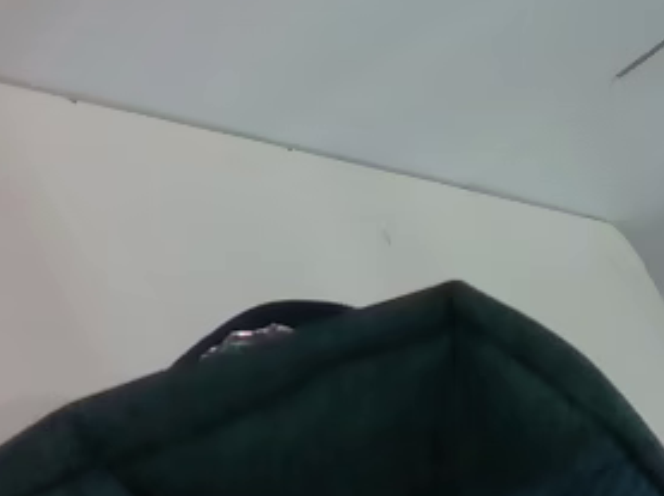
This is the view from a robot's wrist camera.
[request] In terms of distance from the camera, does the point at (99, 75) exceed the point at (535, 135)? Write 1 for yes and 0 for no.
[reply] 0
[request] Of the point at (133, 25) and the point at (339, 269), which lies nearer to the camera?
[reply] point at (133, 25)
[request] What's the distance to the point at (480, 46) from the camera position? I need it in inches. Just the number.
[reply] 24.5
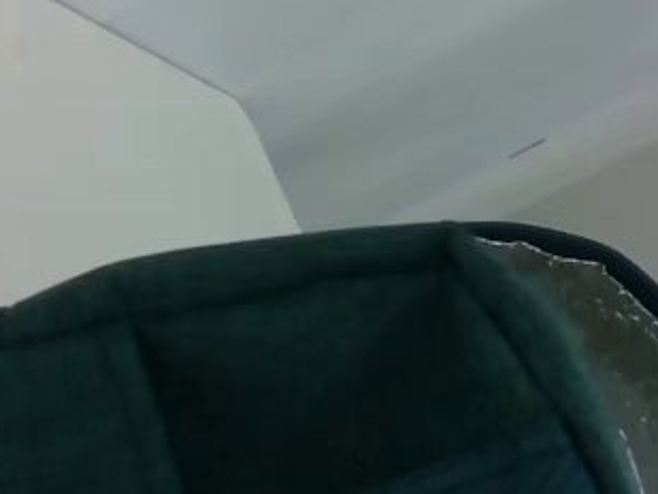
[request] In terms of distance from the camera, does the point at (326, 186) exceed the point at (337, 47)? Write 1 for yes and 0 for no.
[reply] 1
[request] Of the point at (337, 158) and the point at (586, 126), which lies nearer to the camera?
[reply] point at (337, 158)
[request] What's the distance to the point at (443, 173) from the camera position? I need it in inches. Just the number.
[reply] 49.8
